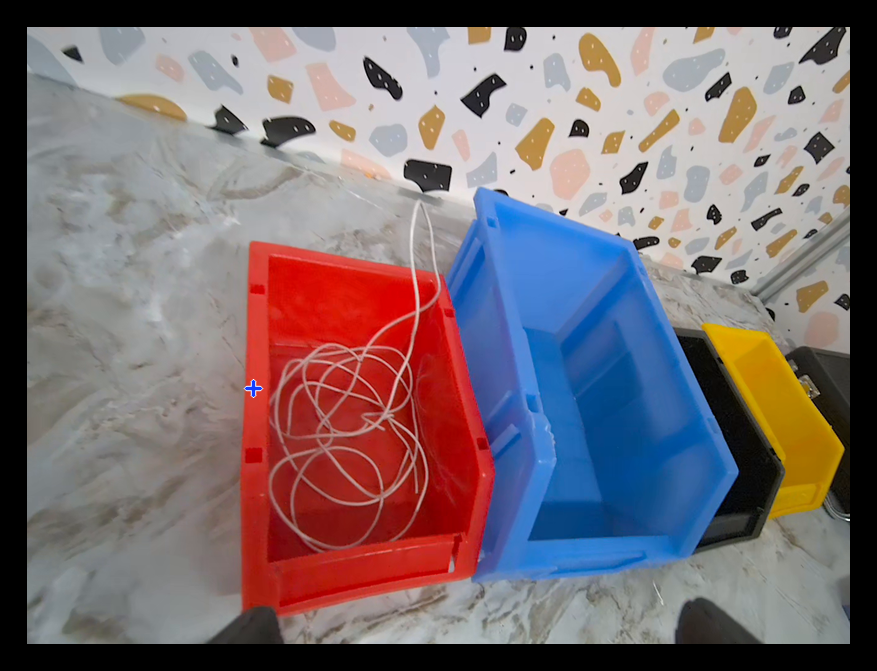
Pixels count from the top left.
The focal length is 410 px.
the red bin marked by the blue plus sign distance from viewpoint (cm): 19.3
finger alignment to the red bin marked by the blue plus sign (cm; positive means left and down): 10.5, 0.0
